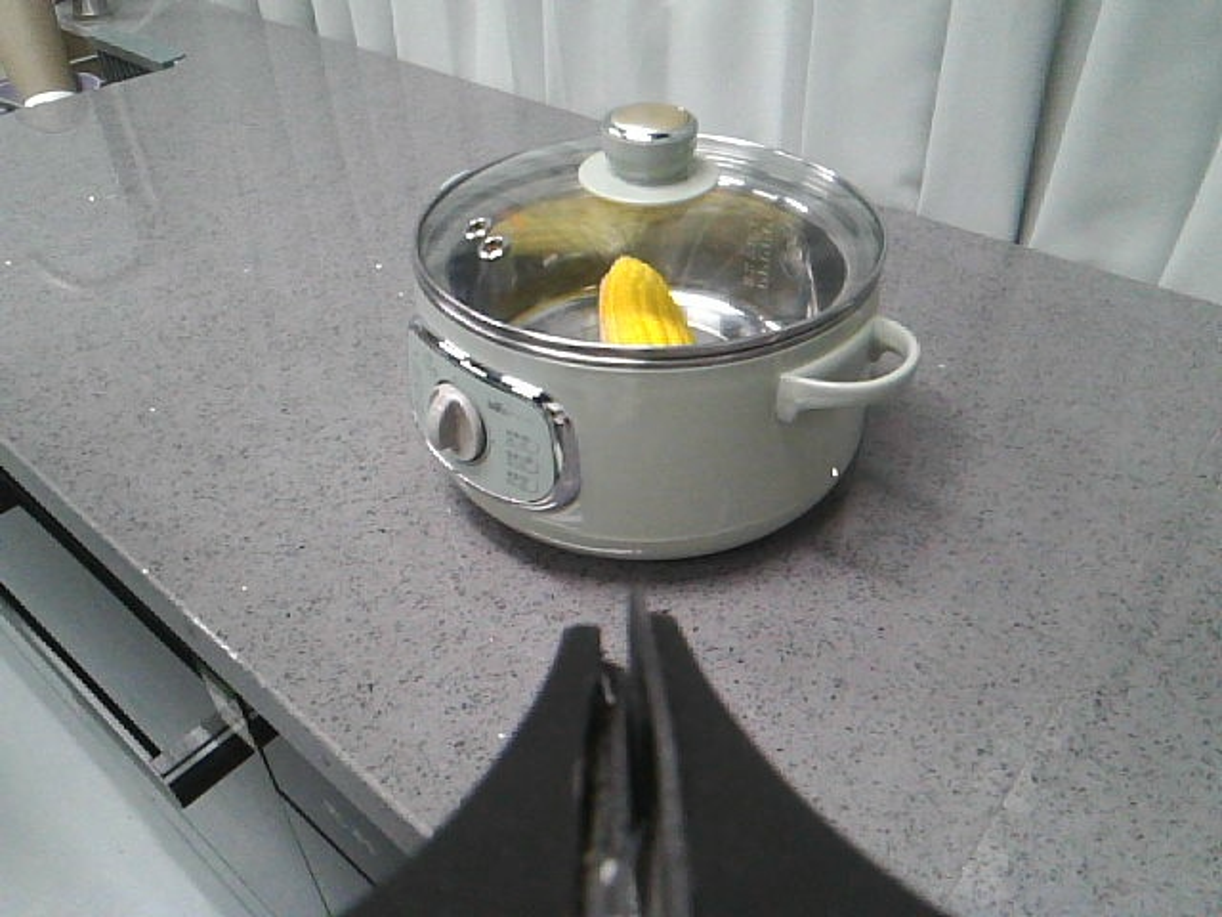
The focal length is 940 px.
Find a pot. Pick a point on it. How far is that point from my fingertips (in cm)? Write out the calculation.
Where the fingertips would meet: pixel (629, 694), depth ≈ 11.7 cm
Pot: pixel (613, 449), depth ≈ 41.4 cm
Forward = object depth − fingertip depth = 41.4 − 11.7 = 29.7 cm
Right of the fingertips ≈ 0.1 cm
Down from the fingertips ≈ -2.6 cm
Distance = √(forward² + right² + down²) = √(29.7² + 0.1² + (-2.6)²) = 29.8 cm
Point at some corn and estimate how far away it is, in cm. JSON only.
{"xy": [638, 314], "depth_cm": 50.4}
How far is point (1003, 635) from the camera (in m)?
0.45
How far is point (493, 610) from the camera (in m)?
0.46
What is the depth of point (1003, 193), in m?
0.74
